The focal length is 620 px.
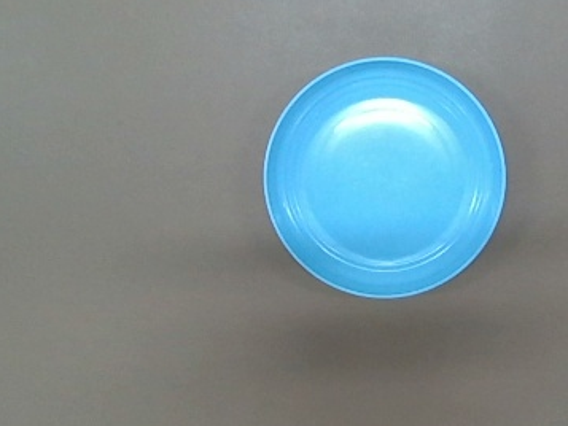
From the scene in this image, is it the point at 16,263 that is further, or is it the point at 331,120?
the point at 16,263

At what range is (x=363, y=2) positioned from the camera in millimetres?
502

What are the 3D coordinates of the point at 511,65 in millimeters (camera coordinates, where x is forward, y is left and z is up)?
(490, -187, 121)

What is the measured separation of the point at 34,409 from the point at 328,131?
1.258 ft

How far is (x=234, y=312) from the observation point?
1.845 feet

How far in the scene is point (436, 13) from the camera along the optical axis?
1.620 feet

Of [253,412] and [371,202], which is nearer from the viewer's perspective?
[371,202]

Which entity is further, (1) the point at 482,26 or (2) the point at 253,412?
(2) the point at 253,412

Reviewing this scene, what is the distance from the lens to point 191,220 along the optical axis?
0.556 metres

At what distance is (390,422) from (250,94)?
318mm

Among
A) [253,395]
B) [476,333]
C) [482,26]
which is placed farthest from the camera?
[253,395]

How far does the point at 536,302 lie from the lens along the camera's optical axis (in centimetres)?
51.5

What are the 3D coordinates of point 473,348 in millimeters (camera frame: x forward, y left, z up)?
(530, -169, -122)

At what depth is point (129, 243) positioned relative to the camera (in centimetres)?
56.9

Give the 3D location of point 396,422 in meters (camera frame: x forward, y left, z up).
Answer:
(0.553, -0.104, -0.193)

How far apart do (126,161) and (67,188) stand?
59 millimetres

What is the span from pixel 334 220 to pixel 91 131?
0.222 m

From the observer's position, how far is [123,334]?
58.4 centimetres

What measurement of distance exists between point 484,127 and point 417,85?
65mm

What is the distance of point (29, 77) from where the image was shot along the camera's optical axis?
55.9cm

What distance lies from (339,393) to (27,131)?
0.358m

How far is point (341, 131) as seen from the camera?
1.696 ft

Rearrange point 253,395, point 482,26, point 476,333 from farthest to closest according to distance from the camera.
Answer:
1. point 253,395
2. point 476,333
3. point 482,26
